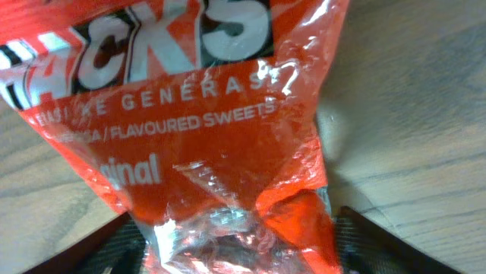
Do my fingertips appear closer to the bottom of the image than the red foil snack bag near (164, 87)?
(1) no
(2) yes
(2) yes
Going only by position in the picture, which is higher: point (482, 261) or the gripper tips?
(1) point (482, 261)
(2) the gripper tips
(2) the gripper tips
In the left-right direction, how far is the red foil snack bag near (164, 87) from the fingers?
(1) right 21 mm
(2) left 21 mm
(2) left 21 mm
